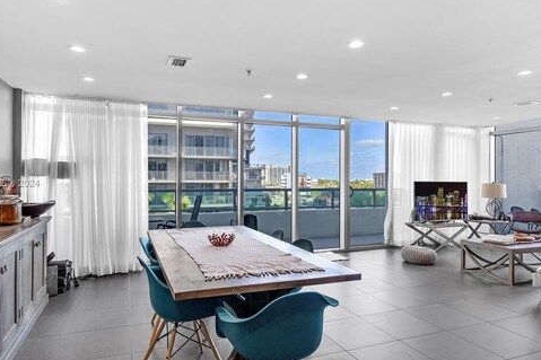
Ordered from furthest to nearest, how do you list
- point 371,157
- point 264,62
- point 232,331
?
point 371,157 > point 264,62 > point 232,331

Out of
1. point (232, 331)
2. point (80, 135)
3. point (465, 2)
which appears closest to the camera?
point (232, 331)

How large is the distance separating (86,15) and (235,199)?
400 centimetres

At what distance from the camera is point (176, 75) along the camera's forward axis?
3.98m

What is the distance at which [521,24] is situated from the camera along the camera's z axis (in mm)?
2783

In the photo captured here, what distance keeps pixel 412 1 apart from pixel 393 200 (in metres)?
5.34

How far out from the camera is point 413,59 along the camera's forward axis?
11.7 ft

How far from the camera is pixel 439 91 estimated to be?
4916 mm

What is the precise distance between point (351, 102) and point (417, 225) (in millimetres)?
2698

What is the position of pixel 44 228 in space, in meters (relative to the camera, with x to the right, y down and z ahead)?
(-2.39, 0.51, 3.74)

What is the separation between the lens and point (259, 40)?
3.04 meters

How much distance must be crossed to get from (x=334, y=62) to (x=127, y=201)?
3.44 meters

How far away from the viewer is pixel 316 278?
210 cm

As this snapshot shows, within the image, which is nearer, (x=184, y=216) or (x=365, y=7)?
(x=365, y=7)

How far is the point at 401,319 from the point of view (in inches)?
141

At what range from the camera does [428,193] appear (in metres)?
6.90

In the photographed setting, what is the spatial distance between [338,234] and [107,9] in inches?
238

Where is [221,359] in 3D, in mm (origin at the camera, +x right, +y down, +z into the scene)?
(-369, 1353, 2709)

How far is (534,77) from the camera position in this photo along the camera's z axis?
4.19m

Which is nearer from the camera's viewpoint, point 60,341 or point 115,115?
point 60,341

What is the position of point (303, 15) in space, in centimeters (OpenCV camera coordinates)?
(23, -117, 260)

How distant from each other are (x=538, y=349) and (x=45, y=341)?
404 cm

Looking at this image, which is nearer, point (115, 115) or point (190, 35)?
point (190, 35)
